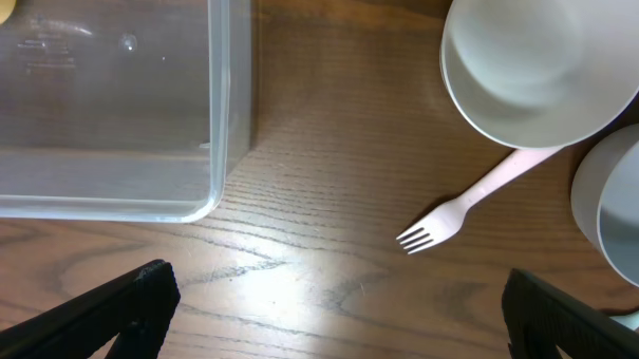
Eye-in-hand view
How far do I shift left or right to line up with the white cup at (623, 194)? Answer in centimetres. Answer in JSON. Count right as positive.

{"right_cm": 21.7}

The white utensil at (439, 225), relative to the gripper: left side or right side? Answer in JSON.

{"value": "right"}

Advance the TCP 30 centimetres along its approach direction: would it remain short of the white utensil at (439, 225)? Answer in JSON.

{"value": false}

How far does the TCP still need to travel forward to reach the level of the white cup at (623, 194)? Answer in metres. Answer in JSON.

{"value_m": 0.155}

